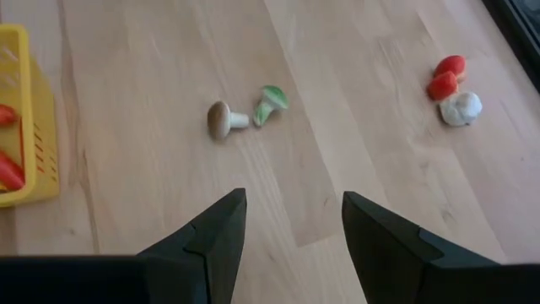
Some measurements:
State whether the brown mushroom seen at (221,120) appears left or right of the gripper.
Left, that's it.

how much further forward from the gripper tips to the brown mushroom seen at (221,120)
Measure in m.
I'd say 0.114 metres.

